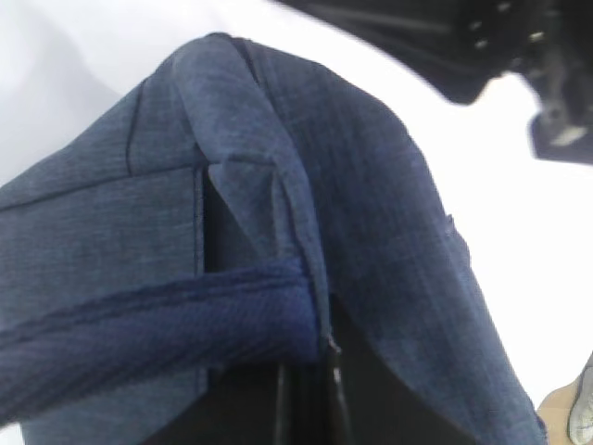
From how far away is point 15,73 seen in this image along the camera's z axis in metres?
0.246

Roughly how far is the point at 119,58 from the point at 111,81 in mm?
15

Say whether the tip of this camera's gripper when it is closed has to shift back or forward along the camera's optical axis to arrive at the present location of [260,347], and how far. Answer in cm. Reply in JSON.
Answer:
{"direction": "back", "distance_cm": 3.3}

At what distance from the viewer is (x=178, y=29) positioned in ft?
0.961

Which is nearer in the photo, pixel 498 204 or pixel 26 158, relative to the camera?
pixel 26 158

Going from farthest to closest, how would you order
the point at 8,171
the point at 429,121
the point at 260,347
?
the point at 429,121, the point at 8,171, the point at 260,347

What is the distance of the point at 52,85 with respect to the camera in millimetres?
256

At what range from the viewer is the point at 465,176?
38.0 cm

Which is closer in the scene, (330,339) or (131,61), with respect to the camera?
(330,339)

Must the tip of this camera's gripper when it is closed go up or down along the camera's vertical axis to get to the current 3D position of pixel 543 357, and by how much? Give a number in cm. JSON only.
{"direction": "down", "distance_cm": 9.6}

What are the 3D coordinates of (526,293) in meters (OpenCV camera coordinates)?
(0.202, 0.075, 0.404)

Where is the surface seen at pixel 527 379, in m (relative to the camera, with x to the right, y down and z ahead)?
(0.196, 0.146, 0.390)

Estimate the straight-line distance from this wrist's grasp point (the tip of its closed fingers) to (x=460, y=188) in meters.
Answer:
0.292

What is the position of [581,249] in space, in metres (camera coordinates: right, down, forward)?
(0.277, 0.041, 0.448)

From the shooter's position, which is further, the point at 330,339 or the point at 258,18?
the point at 258,18

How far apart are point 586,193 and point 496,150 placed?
13.0cm

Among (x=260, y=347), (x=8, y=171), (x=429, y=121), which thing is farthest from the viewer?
(x=429, y=121)

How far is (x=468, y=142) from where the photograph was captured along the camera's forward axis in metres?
0.384

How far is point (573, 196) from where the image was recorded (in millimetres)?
446

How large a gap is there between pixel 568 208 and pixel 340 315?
1.389 ft

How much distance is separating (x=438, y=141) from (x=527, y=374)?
0.212m

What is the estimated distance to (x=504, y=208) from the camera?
1.315 feet

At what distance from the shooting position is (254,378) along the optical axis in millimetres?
78

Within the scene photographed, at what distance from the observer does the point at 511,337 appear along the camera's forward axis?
38.9 centimetres

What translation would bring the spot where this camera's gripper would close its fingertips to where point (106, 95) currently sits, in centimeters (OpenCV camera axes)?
(-11.5, -10.1, 15.1)

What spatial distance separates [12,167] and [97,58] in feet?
0.262

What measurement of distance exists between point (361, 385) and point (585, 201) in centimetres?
46.8
